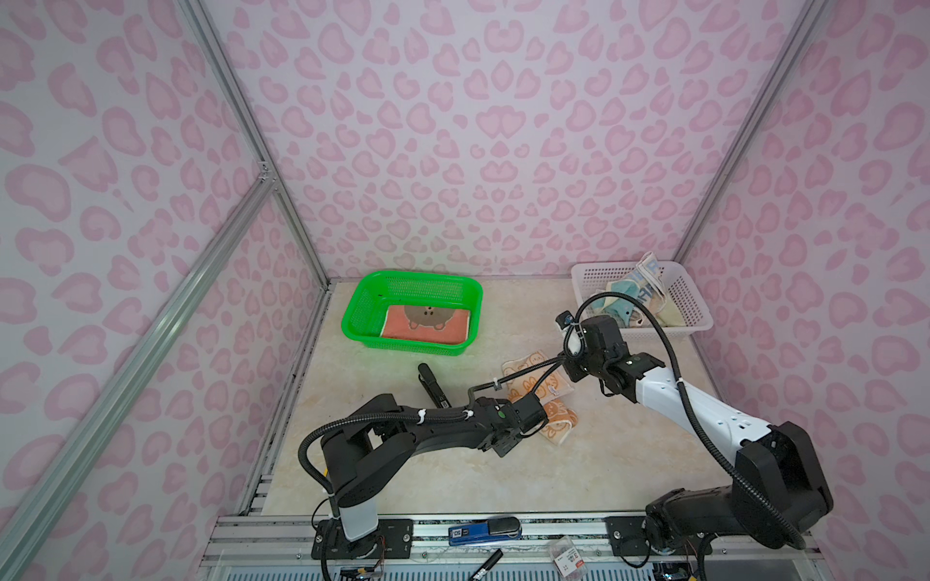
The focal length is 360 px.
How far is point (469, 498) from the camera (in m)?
0.81
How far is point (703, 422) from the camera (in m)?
0.49
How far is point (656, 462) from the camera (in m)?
0.85
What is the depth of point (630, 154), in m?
0.95
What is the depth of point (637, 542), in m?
0.74
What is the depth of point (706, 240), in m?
1.08
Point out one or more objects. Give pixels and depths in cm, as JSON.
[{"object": "blue stapler", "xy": [494, 527], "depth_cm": 71.7}, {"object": "aluminium frame rail", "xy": [269, 182], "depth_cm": 91.5}, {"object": "front aluminium base rail", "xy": [570, 543], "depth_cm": 72.9}]
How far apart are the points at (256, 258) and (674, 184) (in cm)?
113.5
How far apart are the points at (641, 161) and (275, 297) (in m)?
1.06
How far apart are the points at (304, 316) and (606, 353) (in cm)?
94.0
